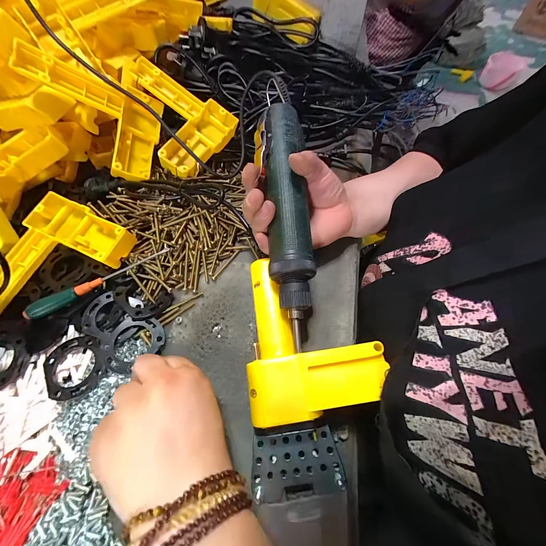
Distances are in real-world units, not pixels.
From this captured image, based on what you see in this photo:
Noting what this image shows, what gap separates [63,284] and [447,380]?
37.9 centimetres

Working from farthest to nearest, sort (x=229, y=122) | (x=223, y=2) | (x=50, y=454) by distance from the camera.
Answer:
(x=223, y=2) > (x=229, y=122) > (x=50, y=454)

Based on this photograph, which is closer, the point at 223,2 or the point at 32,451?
the point at 32,451

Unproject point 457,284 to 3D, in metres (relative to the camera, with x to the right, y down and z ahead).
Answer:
(0.137, 0.008, 0.184)

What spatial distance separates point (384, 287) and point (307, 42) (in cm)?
46.2

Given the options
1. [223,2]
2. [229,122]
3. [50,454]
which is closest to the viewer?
[50,454]

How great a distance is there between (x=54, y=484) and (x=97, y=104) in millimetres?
395

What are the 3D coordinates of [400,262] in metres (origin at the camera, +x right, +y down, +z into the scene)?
(0.119, -0.010, 0.231)

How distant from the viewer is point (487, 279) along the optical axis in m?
0.172

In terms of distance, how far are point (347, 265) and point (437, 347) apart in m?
0.128

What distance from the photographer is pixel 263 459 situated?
19.1cm

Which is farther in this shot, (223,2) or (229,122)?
(223,2)

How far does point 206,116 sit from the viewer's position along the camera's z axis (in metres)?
0.359

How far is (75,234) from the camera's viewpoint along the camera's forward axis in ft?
0.945

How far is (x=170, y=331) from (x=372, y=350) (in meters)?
0.200

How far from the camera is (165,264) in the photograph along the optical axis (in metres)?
0.290

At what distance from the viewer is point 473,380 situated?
181 millimetres

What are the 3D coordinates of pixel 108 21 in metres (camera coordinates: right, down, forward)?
(-0.212, -0.324, 0.319)

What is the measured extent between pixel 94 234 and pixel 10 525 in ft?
0.848

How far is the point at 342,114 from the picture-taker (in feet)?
1.280

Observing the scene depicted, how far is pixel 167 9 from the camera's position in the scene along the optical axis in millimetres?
379

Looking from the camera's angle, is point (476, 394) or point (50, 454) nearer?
point (476, 394)

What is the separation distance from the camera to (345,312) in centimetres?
26.9
